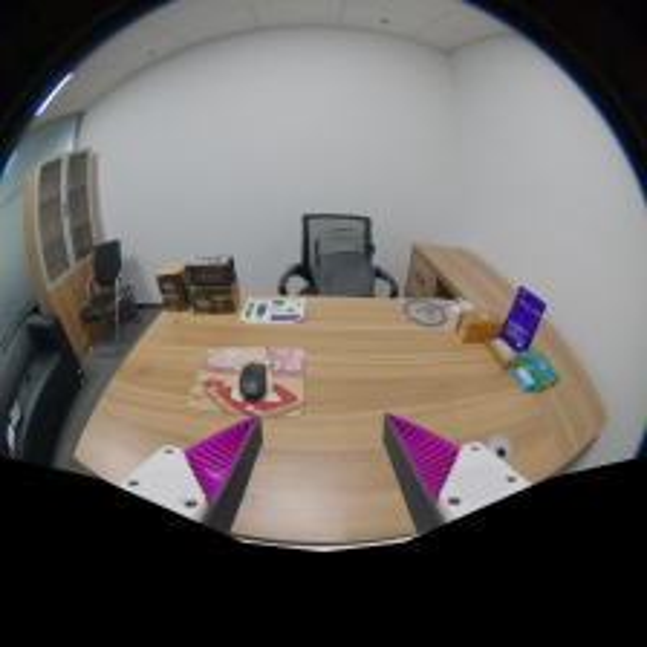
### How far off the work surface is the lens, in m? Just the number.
0.431

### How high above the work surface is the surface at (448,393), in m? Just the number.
0.000

